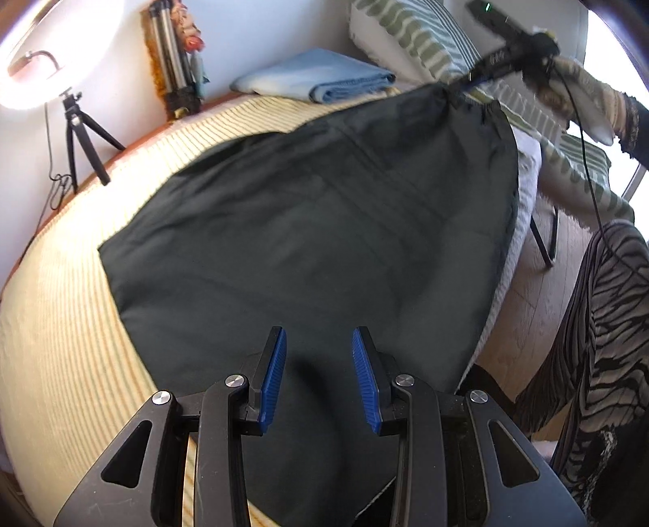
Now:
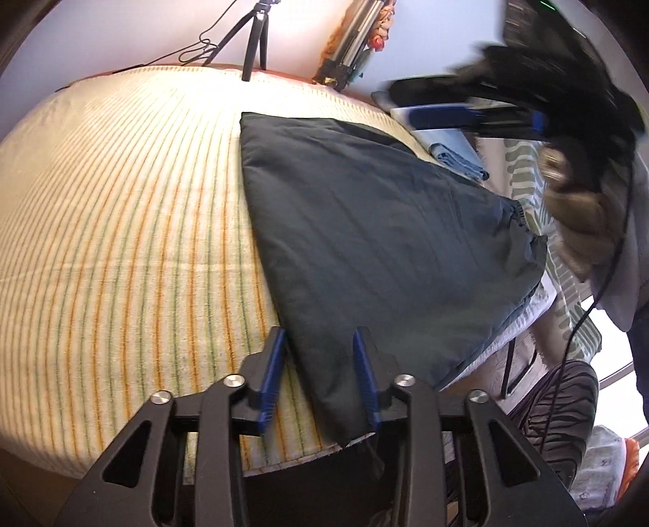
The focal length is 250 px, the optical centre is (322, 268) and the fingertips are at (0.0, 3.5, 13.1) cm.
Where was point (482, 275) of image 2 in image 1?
[440, 213]
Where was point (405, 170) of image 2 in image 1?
[273, 162]
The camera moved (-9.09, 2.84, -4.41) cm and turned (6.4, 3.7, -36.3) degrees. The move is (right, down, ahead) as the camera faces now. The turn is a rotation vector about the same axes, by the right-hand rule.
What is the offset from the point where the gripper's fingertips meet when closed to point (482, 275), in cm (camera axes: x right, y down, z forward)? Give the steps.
In image 1: (440, 213)
Lens distortion: too large to triangulate
Depth by eye ≈ 21.1 cm
Right of the camera ≈ 15.9 cm
Down from the camera ≈ 0.7 cm
Offset = (right, down, depth) − fingertips = (15.9, 0.7, 21.1) − (0.0, 3.5, 13.1) = (15.9, -2.8, 8.0) cm
Between the fingers? no
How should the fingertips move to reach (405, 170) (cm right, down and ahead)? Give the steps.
In image 1: (273, 162)
Lens distortion: too large to triangulate
Depth by eye ≈ 24.0 cm
Right of the camera ≈ 8.8 cm
Down from the camera ≈ -10.4 cm
Offset = (right, down, depth) − fingertips = (8.8, -10.4, 24.0) − (0.0, 3.5, 13.1) = (8.8, -13.9, 10.9) cm
Between the fingers? no
